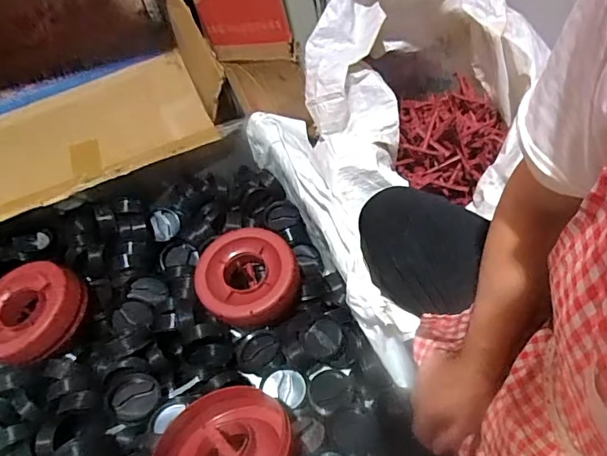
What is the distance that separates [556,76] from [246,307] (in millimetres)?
556

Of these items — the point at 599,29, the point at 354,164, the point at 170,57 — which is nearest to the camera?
the point at 599,29

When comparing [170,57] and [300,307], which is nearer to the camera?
[300,307]

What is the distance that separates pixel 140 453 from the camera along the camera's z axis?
60.0cm

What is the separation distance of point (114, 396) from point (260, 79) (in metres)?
0.589

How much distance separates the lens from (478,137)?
2.312 ft

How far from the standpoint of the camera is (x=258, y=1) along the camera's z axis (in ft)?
2.654

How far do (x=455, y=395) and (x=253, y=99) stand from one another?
2.304ft

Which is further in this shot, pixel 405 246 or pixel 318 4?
pixel 318 4

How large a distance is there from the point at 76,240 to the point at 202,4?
46.6 centimetres

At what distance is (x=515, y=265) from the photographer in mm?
386

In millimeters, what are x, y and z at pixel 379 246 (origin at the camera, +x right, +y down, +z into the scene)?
(96, 24, 549)

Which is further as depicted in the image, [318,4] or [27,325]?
[318,4]

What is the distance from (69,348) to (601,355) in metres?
0.773

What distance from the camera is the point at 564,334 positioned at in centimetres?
27.0

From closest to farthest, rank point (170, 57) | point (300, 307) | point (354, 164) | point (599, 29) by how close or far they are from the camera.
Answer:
point (599, 29), point (354, 164), point (300, 307), point (170, 57)

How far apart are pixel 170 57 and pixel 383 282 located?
2.353 feet

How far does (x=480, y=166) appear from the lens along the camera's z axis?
0.707m

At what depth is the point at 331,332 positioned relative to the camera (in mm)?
698

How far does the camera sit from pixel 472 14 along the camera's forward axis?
2.221 ft

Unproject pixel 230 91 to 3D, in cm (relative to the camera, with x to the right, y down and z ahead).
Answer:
(-12.5, -25.2, 95.0)

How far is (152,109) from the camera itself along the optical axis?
1.041 meters

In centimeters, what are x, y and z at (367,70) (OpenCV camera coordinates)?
(10.5, -23.8, 72.4)
